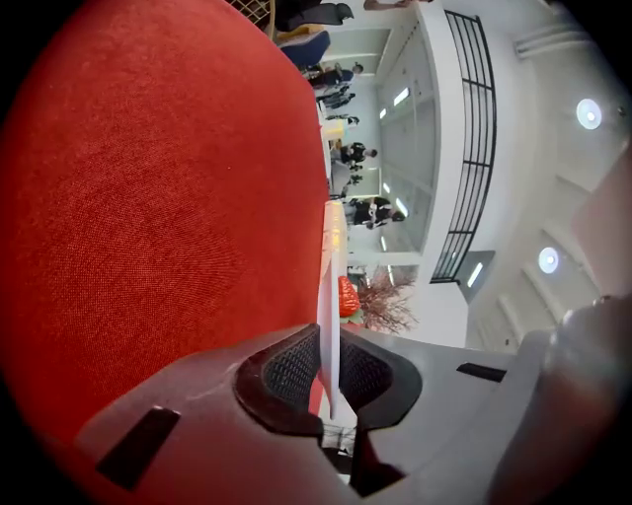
the surface at column 277, row 306-to-surface at column 439, row 187 depth gap: 199 centimetres.
measured distance the surface at column 259, row 288 to the surface at column 424, row 189: 374 centimetres.
the surface at column 293, row 266 distance from lens: 20 centimetres.
the surface at column 276, row 317 z distance from camera: 15 centimetres.
the surface at column 259, row 288 depth (from camera): 12 centimetres.
